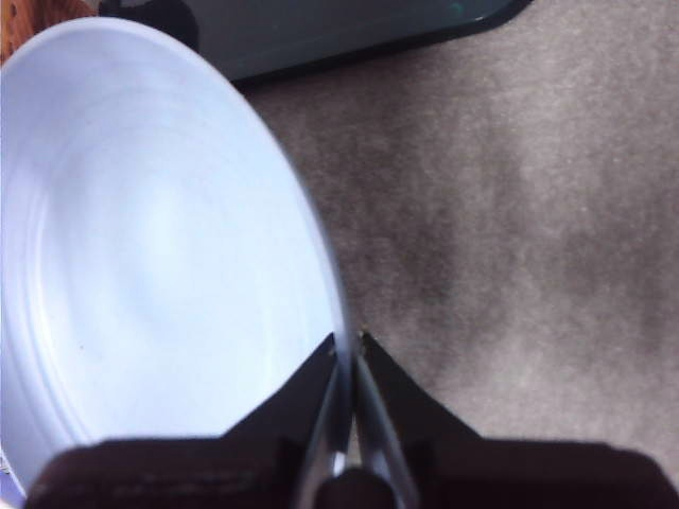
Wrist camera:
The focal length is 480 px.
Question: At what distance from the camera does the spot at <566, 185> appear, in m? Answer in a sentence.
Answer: The distance from the camera to the spot at <566, 185> is 0.159 m.

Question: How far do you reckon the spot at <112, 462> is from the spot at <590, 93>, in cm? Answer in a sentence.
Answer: distance from the spot at <112, 462> to the spot at <590, 93> is roughly 16.5 cm

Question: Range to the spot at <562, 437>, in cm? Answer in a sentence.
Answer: The camera is separated from the spot at <562, 437> by 15.7 cm.

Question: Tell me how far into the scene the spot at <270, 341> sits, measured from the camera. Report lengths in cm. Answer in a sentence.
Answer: The depth of the spot at <270, 341> is 16.2 cm.

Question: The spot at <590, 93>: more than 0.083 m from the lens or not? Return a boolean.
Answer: True

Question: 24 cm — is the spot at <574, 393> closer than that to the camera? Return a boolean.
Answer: True

